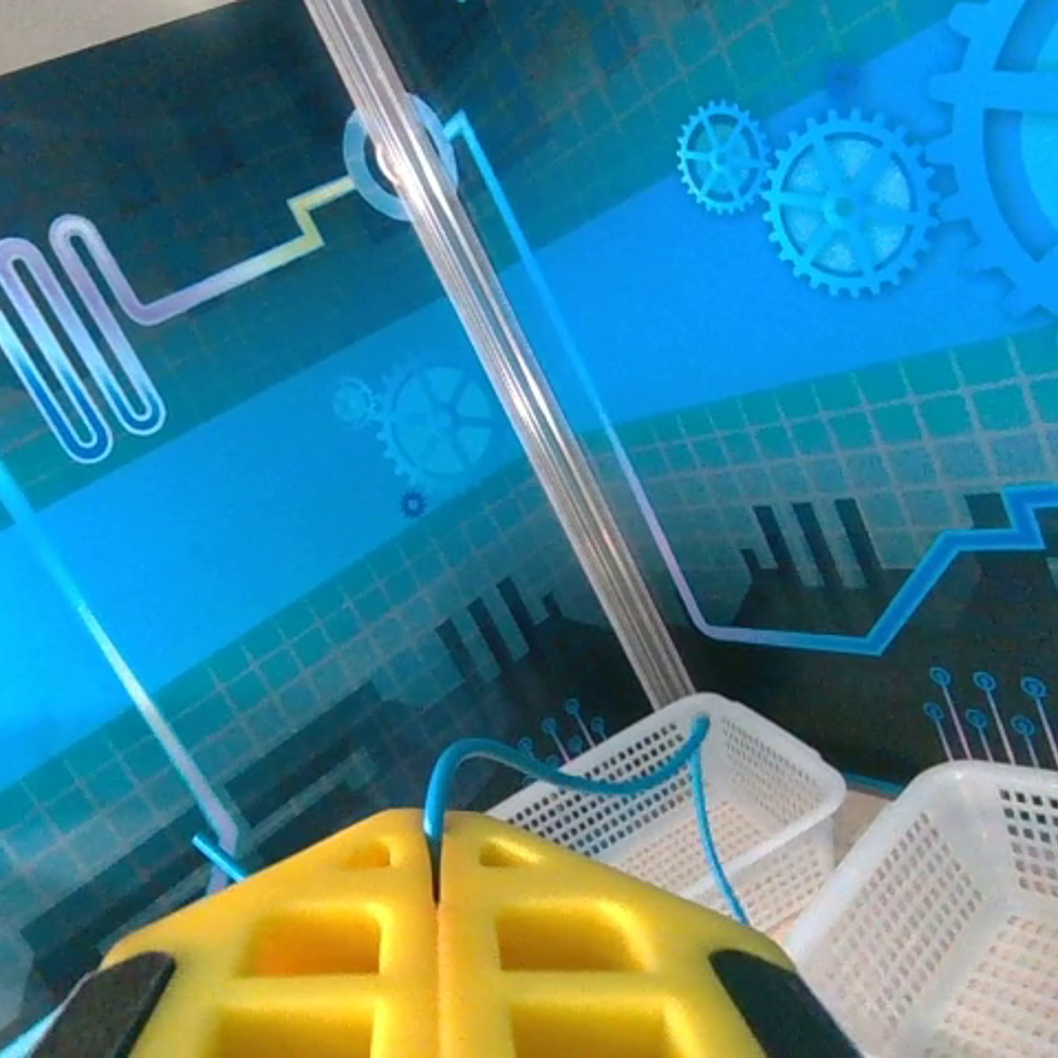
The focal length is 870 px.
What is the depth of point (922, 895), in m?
0.61
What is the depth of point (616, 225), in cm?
75.2
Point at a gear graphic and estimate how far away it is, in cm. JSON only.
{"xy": [851, 199], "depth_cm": 57.7}
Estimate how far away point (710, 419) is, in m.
0.78
